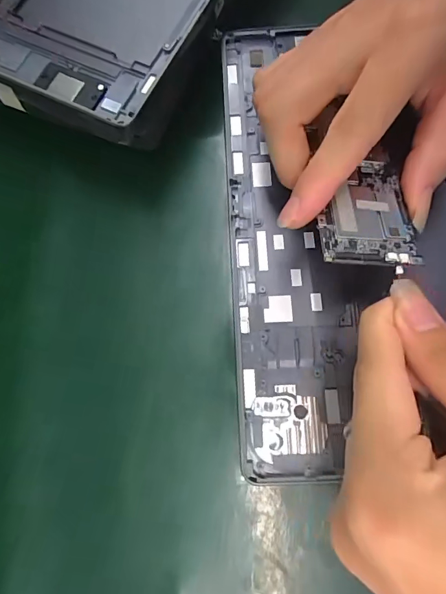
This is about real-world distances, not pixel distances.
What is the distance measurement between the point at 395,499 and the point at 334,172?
0.388 ft

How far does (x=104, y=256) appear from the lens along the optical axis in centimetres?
26.8

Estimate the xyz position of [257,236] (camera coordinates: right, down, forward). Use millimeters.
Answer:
(19, -35, 215)

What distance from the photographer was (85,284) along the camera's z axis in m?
0.27

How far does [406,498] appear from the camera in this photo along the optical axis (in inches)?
4.19

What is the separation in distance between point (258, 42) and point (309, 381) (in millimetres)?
209

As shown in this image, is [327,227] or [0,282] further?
[0,282]

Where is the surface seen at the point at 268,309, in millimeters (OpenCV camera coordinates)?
(23, 5, 206)

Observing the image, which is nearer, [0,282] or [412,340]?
[412,340]

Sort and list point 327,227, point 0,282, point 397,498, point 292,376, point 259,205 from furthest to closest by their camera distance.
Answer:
1. point 0,282
2. point 259,205
3. point 292,376
4. point 327,227
5. point 397,498

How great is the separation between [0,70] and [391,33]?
0.20 meters

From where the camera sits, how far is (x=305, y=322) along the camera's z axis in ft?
0.67

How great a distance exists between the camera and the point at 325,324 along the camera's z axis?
202 millimetres

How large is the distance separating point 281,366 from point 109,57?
190 mm

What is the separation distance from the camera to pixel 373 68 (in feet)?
0.52

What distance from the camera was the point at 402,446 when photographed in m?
0.12

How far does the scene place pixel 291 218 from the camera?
16.7cm

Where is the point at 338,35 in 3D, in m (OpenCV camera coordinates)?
(0.051, -0.116, 0.165)

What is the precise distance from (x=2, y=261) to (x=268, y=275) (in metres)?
0.17

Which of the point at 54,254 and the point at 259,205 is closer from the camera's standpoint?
the point at 259,205

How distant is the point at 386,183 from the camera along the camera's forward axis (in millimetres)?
185

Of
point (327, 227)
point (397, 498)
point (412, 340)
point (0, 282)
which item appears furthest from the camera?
point (0, 282)

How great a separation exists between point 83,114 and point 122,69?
0.114 ft
